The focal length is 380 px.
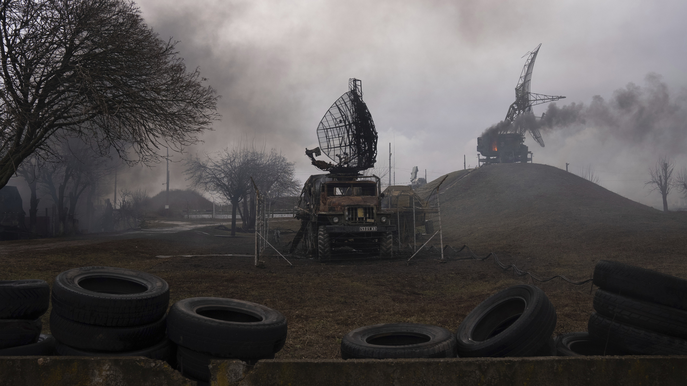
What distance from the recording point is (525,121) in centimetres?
4784

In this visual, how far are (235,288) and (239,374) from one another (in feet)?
20.1

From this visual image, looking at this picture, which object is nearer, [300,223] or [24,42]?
[24,42]

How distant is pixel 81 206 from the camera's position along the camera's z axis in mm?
39594

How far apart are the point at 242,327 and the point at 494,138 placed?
52.4 meters

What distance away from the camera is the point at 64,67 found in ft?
28.4

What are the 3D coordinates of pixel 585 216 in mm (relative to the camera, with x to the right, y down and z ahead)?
(13537, 1308, 21516)

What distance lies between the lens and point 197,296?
7.64 metres

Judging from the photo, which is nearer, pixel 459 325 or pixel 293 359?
pixel 293 359

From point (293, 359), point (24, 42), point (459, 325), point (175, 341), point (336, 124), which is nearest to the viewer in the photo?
point (293, 359)

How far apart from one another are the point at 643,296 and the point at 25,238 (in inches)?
1147

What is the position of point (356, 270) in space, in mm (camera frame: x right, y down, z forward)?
(377, 2248, 11125)

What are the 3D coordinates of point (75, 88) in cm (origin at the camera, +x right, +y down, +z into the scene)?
(-622, -242, 892)

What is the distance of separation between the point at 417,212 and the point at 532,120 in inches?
1476

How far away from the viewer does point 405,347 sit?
3221mm

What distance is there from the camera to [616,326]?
10.9ft

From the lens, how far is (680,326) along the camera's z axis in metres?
3.07

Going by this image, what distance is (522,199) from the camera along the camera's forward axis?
106 feet

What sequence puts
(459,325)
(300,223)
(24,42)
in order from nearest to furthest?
(459,325), (24,42), (300,223)

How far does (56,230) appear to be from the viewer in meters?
27.0

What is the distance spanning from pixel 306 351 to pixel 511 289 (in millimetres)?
2388

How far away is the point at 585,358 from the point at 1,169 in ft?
35.7

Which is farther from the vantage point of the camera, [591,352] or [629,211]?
[629,211]
